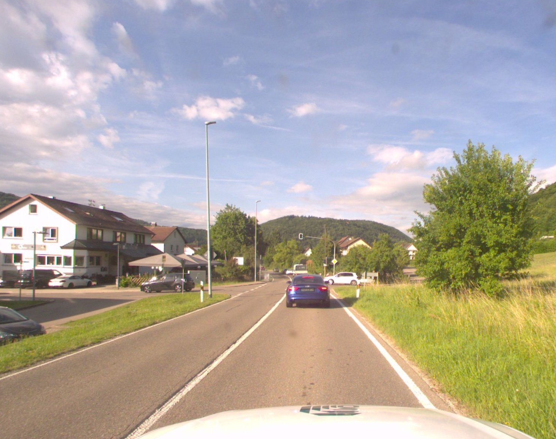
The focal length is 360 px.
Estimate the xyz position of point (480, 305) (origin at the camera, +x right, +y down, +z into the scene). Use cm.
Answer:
(648, 268, 1059)

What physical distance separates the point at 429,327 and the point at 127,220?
2291 inches

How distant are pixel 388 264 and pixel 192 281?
25.2 meters

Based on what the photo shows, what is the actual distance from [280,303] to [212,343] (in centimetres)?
902

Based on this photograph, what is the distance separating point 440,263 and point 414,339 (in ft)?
34.4

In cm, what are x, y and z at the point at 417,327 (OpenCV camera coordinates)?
(314, 236, 755)

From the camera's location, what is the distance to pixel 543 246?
236 feet

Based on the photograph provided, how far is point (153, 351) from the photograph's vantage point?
707cm

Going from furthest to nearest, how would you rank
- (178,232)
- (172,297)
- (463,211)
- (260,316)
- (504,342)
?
(178,232), (172,297), (463,211), (260,316), (504,342)

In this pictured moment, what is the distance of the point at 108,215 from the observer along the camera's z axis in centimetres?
5657

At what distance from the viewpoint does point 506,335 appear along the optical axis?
623 centimetres

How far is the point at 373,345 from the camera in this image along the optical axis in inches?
266

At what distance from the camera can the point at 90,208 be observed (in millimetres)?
54291

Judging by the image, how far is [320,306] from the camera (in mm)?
14551

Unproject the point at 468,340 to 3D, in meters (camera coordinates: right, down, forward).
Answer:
(3.29, 2.05, 5.69)

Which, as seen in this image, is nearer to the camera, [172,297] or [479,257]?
[479,257]

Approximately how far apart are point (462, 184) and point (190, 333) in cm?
1147

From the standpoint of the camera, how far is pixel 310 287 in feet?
45.8

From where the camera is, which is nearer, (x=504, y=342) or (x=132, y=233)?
(x=504, y=342)

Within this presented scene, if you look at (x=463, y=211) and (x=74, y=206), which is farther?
(x=74, y=206)

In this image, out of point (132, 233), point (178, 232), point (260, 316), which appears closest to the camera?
point (260, 316)

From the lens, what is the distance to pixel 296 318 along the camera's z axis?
11.2 meters

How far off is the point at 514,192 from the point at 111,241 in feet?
160
